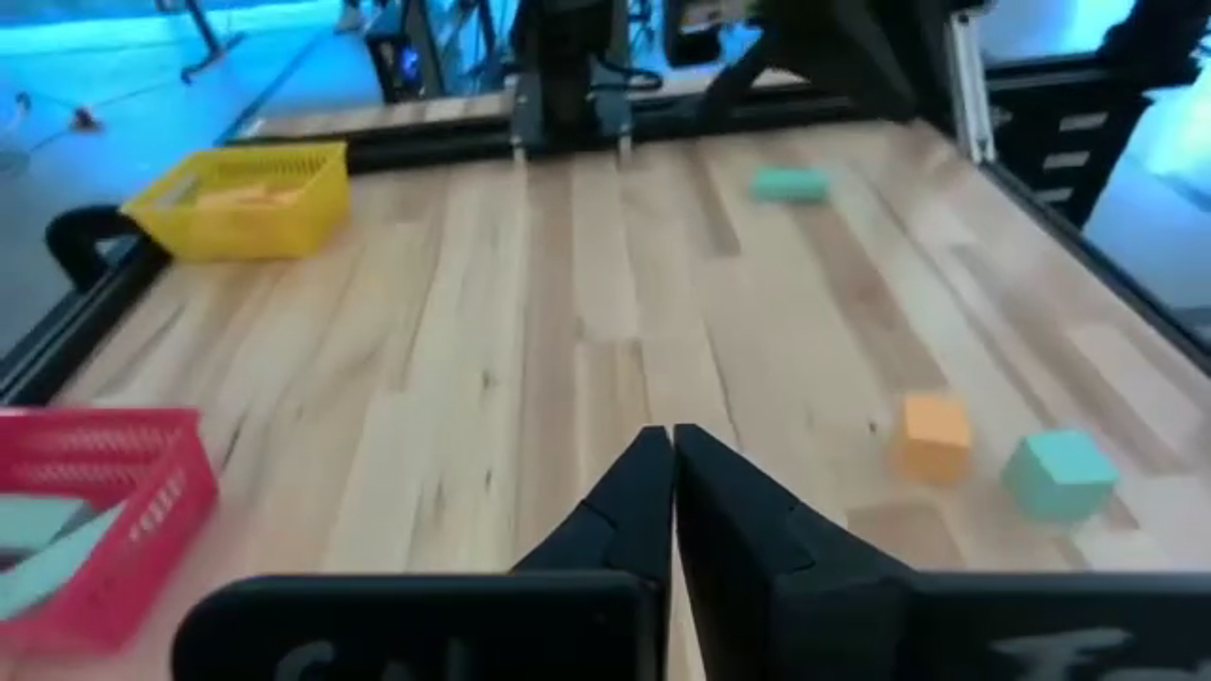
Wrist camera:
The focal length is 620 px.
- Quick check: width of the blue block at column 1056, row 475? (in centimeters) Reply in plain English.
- About 4.4 centimetres across.
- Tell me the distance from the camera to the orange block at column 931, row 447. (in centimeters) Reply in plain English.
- 30.1 centimetres, roughly.
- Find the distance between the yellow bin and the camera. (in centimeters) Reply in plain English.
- 49.4 centimetres.
